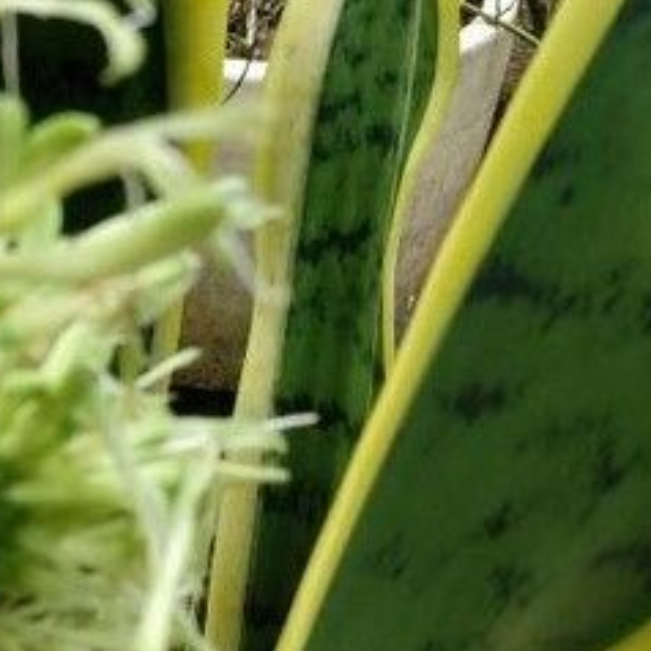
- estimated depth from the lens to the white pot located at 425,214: 1.851 metres.
